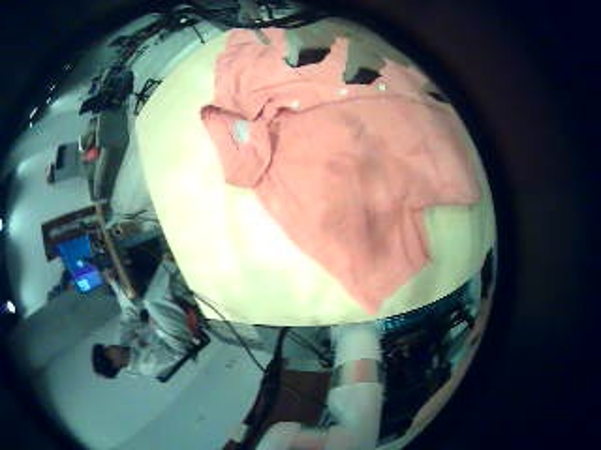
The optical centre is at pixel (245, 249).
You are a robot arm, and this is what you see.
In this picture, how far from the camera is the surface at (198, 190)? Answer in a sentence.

The camera sees the surface at (198, 190) at a depth of 267 mm.

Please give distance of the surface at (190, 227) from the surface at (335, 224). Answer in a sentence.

Measured in 3D, the distance from the surface at (190, 227) to the surface at (335, 224) is 292 mm.

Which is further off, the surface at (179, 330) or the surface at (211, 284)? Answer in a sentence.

Of the surface at (179, 330) and the surface at (211, 284), the one with the larger depth is the surface at (179, 330).

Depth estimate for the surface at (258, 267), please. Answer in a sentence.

The distance between the lens and the surface at (258, 267) is 264 mm.

